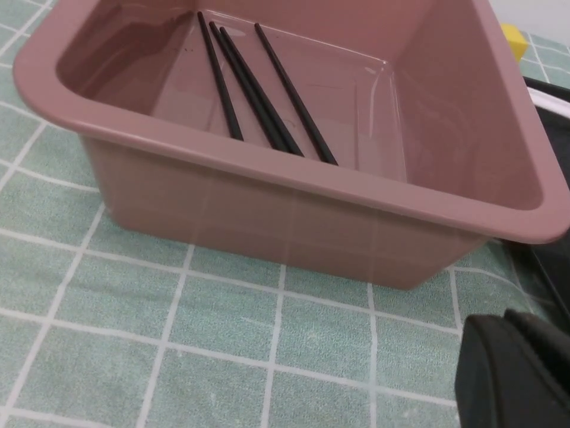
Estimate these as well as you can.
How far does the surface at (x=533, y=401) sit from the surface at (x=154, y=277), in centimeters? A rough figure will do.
The distance is about 19 cm.
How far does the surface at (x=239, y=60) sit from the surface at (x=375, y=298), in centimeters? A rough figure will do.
The distance is about 21 cm.
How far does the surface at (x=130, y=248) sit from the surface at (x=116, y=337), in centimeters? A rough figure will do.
The distance is about 5 cm.
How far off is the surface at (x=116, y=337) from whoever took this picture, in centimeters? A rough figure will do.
Depth: 22 cm.
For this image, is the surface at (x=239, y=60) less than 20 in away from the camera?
Yes.
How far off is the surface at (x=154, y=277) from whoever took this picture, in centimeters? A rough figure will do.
Somewhere near 25 cm.
